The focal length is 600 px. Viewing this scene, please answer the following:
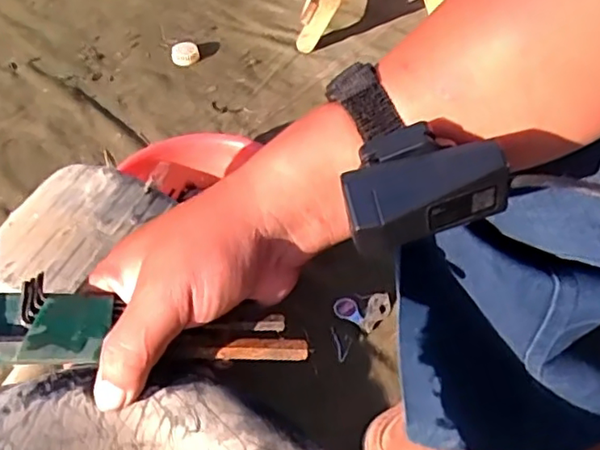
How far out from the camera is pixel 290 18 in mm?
1196

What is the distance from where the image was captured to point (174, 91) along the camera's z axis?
1.071 meters

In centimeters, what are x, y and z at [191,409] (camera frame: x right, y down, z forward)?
(-5.2, 8.8, 28.6)

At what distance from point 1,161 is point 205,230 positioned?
815mm

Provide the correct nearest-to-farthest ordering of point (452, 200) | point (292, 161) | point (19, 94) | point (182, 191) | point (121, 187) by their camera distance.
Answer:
point (452, 200)
point (292, 161)
point (121, 187)
point (182, 191)
point (19, 94)

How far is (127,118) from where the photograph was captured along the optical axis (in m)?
1.034

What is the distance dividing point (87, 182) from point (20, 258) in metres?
0.101

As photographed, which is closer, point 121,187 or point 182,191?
point 121,187

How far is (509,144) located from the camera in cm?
29.2

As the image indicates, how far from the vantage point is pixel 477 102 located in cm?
28.4

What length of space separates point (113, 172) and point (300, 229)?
0.343 meters

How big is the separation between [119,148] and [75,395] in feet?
2.474

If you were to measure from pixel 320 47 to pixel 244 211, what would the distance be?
3.070ft

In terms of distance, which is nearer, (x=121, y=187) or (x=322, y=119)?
(x=322, y=119)

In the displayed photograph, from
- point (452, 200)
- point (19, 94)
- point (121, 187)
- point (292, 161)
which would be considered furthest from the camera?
point (19, 94)

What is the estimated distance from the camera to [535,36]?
27.8cm

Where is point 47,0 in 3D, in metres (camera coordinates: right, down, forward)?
(-0.527, -0.468, 1.212)

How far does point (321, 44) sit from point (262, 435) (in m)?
0.959

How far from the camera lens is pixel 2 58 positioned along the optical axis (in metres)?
1.101

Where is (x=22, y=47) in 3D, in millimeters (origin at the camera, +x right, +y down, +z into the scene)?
(-532, -340, 1111)

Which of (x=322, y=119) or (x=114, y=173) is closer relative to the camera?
(x=322, y=119)

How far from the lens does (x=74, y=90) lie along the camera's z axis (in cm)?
103.5

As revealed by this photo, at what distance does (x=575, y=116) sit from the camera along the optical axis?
291 millimetres
